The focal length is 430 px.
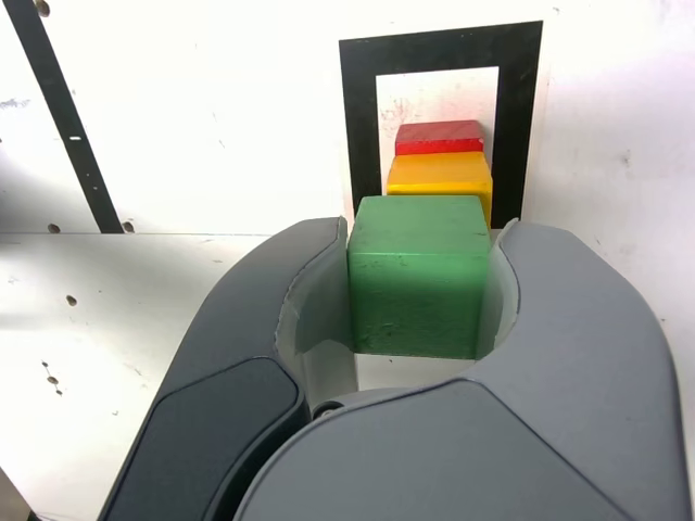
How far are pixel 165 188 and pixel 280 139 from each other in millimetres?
89

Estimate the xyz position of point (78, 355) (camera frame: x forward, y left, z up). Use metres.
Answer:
(0.382, 0.241, -0.086)

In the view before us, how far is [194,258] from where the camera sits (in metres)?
0.302

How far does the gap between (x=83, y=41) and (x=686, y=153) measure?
13.01 inches

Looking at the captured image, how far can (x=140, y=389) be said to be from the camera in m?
0.389

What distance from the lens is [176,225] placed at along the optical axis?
0.953 ft

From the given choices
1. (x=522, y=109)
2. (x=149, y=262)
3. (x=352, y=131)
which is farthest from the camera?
(x=149, y=262)

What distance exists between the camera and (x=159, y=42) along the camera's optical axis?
23.3 cm

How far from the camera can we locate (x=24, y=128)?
0.906ft

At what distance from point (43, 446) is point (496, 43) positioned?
0.587 m

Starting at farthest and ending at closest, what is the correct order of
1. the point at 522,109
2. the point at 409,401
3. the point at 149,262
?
the point at 149,262
the point at 522,109
the point at 409,401

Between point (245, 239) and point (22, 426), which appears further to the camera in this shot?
point (22, 426)

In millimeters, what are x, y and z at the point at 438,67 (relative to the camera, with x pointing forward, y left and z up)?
(213, -47, 98)

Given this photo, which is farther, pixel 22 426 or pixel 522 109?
pixel 22 426

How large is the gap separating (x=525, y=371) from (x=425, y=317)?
55 mm

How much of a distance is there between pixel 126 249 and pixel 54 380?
20.0 centimetres

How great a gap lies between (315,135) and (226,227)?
9.0cm

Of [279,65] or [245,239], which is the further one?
[245,239]

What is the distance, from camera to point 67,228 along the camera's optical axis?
1.018ft

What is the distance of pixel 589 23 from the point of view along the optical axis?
19.2 centimetres

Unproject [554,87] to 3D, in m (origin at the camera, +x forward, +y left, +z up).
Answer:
(0.207, -0.104, 0.086)

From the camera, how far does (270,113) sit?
0.240 m

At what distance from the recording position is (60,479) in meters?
0.507
